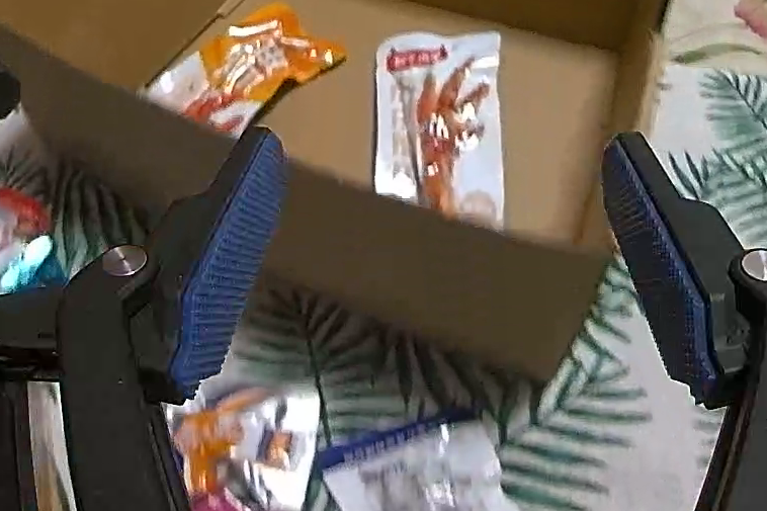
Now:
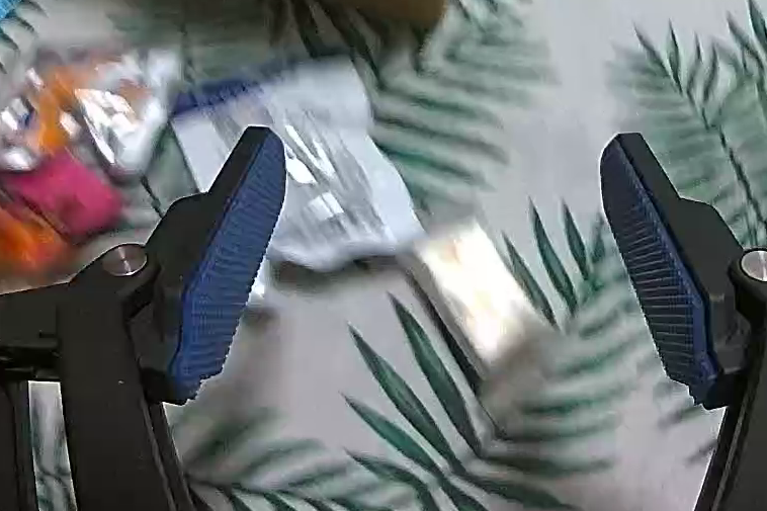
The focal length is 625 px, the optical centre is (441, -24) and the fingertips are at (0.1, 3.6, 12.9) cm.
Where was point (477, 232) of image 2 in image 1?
out of view
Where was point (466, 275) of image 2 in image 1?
out of view
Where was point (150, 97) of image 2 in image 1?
[294, 446]
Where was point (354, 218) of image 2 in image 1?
out of view
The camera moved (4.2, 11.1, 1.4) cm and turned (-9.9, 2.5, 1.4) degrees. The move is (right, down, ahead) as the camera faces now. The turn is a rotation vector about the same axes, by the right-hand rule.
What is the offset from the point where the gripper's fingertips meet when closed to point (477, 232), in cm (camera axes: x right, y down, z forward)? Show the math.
Match in image 1: out of view, so can't triangulate
Estimated depth ≈ 16.7 cm
Right of the camera ≈ 1.0 cm
Down from the camera ≈ 7.3 cm
From the fingertips = (right, down, depth) - fingertips = (1.0, 7.3, 16.7) - (0.1, 3.6, 12.9) = (0.9, 3.7, 3.8) cm
Would the fingertips close on that exact spot? no
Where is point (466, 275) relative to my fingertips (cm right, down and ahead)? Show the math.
Match in image 1: out of view, so can't triangulate
Estimated depth ≈ 15.8 cm
Right of the camera ≈ 0.7 cm
Down from the camera ≈ 8.2 cm
From the fingertips = (right, down, depth) - fingertips = (0.7, 8.2, 15.8) - (0.1, 3.6, 12.9) = (0.6, 4.6, 2.9) cm
Would the fingertips close on that exact spot? no
